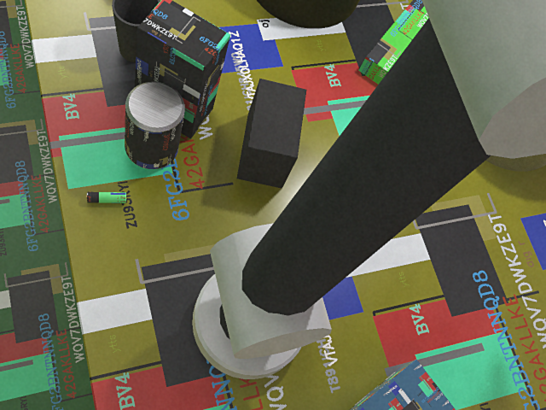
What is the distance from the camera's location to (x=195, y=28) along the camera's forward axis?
32.72 inches

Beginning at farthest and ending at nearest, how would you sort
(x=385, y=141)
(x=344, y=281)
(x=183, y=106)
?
(x=344, y=281), (x=183, y=106), (x=385, y=141)

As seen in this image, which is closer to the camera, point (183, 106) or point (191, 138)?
point (183, 106)

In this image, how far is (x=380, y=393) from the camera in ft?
2.669

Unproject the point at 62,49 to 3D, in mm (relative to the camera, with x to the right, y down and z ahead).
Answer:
(-305, -226, 983)

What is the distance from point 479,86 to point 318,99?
2.410 ft

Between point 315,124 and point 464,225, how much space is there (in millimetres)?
267

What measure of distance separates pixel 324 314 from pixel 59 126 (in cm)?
46.5

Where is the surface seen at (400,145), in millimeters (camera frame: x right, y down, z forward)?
(78, -36, 412)

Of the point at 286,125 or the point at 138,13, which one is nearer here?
the point at 286,125

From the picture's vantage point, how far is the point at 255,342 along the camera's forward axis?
0.685m

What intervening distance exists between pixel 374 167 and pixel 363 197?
3.3 cm

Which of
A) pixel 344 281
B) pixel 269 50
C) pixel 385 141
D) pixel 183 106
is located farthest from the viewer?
pixel 269 50

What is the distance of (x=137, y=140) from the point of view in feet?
2.846

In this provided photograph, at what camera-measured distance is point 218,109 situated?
99.6 cm

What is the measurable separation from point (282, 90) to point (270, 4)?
225 mm

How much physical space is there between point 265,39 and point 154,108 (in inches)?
11.55

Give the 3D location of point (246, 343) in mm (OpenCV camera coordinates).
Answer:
(-27, 141, 691)

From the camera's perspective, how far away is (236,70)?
1.031 m

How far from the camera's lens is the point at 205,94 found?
891 millimetres

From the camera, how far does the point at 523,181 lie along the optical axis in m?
1.058

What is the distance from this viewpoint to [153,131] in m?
0.838
